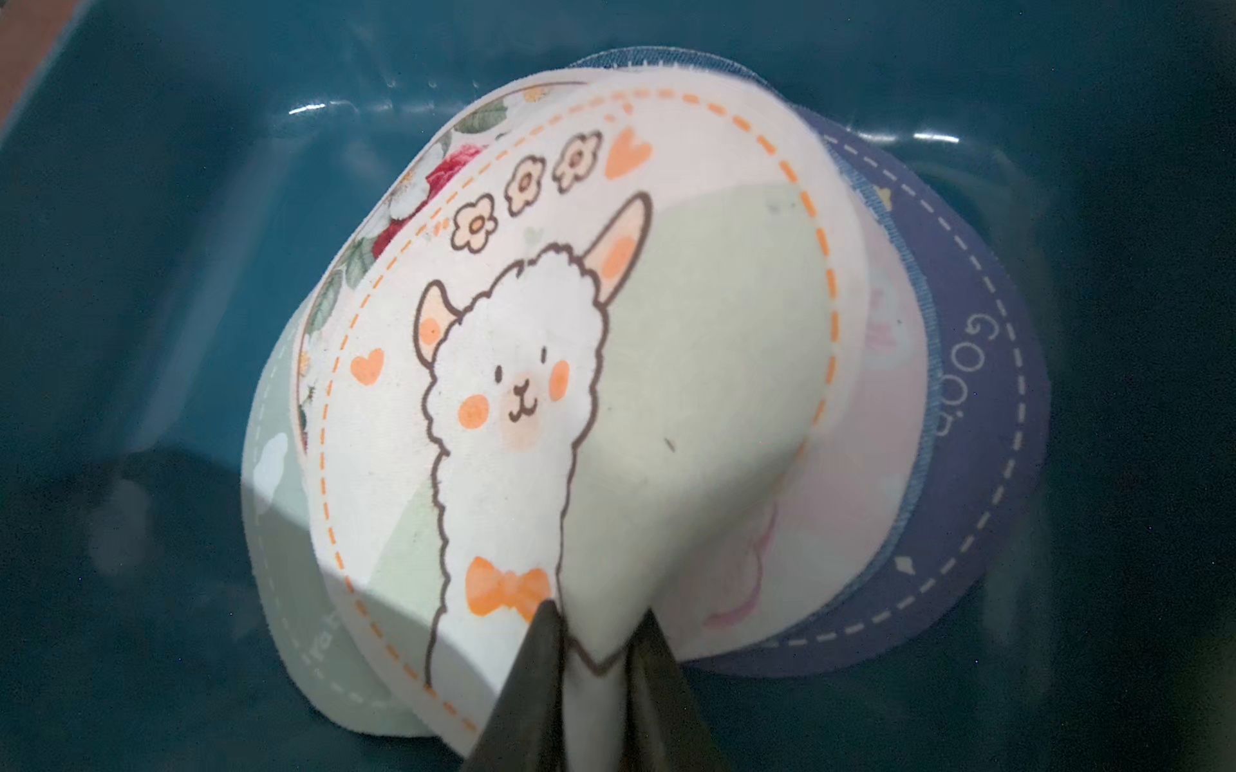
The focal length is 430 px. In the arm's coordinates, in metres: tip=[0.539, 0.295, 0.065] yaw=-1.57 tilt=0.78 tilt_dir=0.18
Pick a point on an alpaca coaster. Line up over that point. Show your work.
Alpaca coaster: at (534, 376)
Going straight down, the gripper lands at: (601, 627)
Gap right in the image ≈ -0.017 m
Gap up in the image ≈ 0.054 m
Image right, in the arm's axes = (cos(yaw), sin(yaw)) = (cos(-1.57), sin(-1.57)) = (0.001, -1.000)
Image up, in the arm's axes = (-sin(yaw), cos(yaw)) = (1.000, 0.001)
Move = gap right × image right + gap up × image up = -0.017 × (0.001, -1.000) + 0.054 × (1.000, 0.001) = (0.054, 0.017) m
Target = tip + move = (0.539, 0.295) + (0.054, 0.017) = (0.593, 0.312) m
Length of the move = √(0.054² + 0.017²) = 0.057 m
Lined up before moving (within 0.02 m)? 0.057 ≥ 0.02, so no
